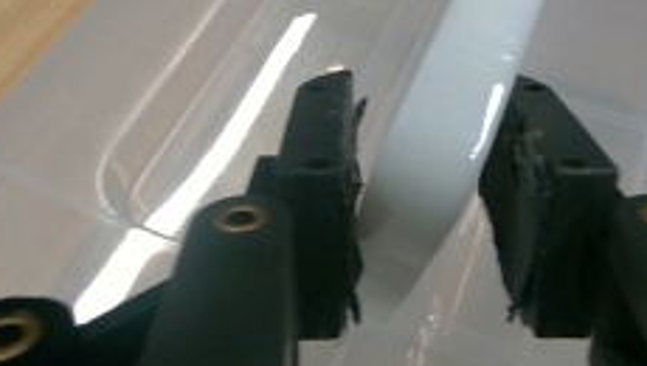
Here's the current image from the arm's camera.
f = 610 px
> Relative to the camera, is the surface at column 167, row 192 farther off than the white handle at column 485, row 35? Return a boolean.
true
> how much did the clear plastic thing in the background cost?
Can't tell its price from a photo.
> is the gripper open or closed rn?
Open, at least partway.
> How far away does the surface at column 572, row 88 sit from the point where this was shot? Give it in centimeters.
33.5 cm, roughly.
> depth from camera for the surface at column 77, row 153
Give it in centimeters.
It's roughly 34.9 cm from the lens.
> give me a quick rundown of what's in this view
Two black gripper fingers with worn-looking pads reach in from the bottom and right, with a smooth, glossy white strip or handle running between them. Behind that is clear or translucent plastic with bright reflections. A bit of wood-look surface shows in the top left corner.
